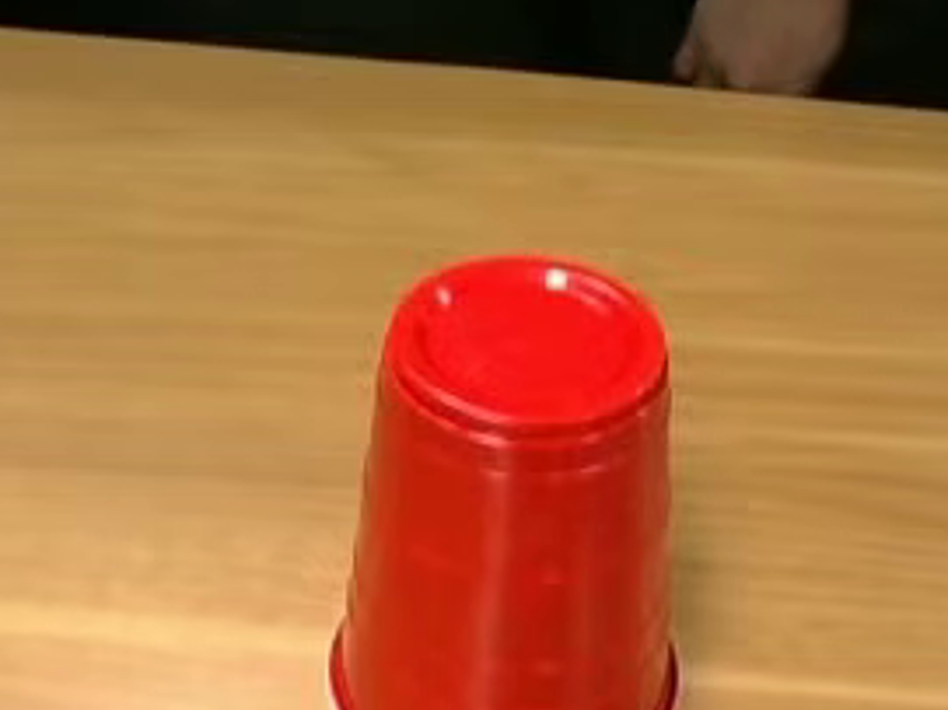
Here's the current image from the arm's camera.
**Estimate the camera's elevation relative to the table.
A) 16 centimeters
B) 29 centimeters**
B)

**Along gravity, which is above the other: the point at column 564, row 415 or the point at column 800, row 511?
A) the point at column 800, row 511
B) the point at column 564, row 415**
B)

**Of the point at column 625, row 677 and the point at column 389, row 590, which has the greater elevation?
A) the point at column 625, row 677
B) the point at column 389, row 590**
B)

